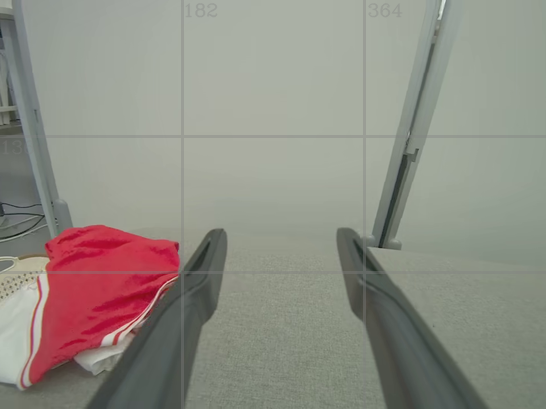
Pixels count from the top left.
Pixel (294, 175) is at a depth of 777 mm.
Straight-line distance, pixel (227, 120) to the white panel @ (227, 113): 17 mm.
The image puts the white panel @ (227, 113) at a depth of 737 mm.
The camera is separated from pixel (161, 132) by 774 mm.
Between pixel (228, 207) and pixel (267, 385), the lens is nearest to pixel (267, 385).
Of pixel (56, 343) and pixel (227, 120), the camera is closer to pixel (56, 343).
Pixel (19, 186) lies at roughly 1552 mm from the camera.
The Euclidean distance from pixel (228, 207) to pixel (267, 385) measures 630 mm.
